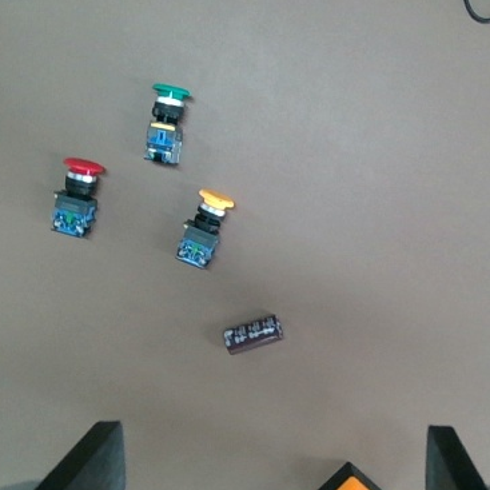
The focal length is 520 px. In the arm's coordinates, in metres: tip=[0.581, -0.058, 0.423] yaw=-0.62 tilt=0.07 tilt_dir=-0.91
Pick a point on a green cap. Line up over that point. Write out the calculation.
Green cap: pixel (167, 91)
Going straight down, the gripper lands at: (276, 253)
Offset right in the image ≈ -0.107 m
Offset up in the image ≈ 0.173 m
Image right, in the arm's axes = (cos(yaw), sin(yaw)) = (cos(-0.62), sin(-0.62)) = (0.814, -0.581)
Image up, in the arm's axes = (-sin(yaw), cos(yaw)) = (0.581, 0.814)
Move = offset right × image right + offset up × image up = -0.107 × (0.814, -0.581) + 0.173 × (0.581, 0.814) = (0.013, 0.203) m
Target = tip + move = (0.581, -0.058) + (0.013, 0.203) = (0.594, 0.145) m
Length of the move = √(0.013² + 0.203²) = 0.203 m
Lined up already (within 0.02 m)? 0.203 ≥ 0.02, so no
